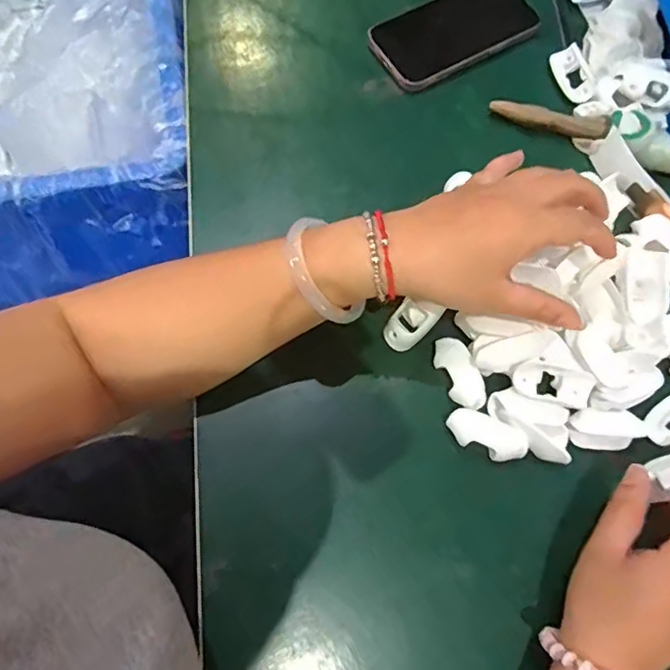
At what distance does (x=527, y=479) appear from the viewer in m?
0.365

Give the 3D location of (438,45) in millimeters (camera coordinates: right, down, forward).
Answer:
(89, -248, 460)

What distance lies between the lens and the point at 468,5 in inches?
18.59

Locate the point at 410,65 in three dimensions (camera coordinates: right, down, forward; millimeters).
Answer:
(64, -227, 455)

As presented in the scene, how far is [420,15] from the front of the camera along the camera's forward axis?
1.541ft

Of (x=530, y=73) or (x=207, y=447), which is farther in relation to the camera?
(x=530, y=73)

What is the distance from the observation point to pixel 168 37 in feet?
1.505

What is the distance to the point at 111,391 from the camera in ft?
1.107

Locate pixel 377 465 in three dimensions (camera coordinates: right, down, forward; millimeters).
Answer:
(29, 87, 372)

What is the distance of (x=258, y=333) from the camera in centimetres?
33.1

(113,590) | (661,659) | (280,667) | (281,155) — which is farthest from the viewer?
(281,155)

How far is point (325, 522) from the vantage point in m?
0.364

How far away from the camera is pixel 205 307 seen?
1.073 ft

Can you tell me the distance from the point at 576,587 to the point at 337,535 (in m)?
0.145

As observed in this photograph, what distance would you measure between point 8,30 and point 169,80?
505mm

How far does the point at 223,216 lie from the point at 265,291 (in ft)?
0.424

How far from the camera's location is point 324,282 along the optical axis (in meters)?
0.313

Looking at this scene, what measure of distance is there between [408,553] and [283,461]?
0.328ft

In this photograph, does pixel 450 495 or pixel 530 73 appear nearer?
pixel 450 495

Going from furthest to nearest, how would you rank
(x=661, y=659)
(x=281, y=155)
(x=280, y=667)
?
(x=281, y=155) > (x=280, y=667) > (x=661, y=659)

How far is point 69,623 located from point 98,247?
0.325 m

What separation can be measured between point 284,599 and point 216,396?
5.25 inches

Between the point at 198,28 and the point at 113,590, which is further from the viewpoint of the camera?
the point at 198,28
